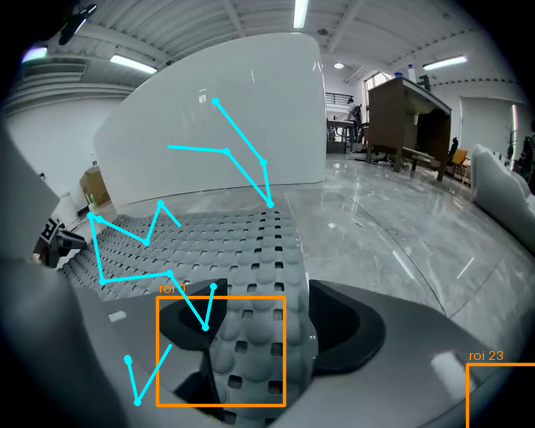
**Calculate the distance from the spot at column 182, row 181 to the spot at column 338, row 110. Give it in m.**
8.559 m

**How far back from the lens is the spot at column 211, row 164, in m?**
0.406 m

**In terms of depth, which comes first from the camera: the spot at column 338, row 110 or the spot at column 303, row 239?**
the spot at column 303, row 239

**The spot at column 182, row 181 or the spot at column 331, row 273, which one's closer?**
the spot at column 331, row 273

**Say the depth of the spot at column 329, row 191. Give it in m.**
0.351 m

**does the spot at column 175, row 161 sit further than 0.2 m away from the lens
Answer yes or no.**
yes

